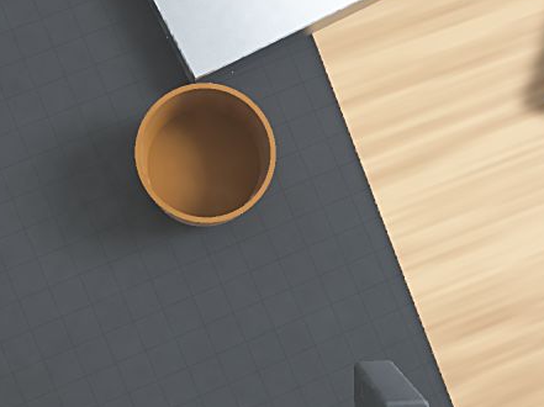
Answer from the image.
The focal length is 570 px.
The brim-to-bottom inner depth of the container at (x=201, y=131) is 2.1 centimeters.
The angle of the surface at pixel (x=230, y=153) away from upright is 90°.
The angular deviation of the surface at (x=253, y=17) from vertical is 90°.
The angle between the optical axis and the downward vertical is 11°.
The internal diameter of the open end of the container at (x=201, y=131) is 4.1 centimeters.
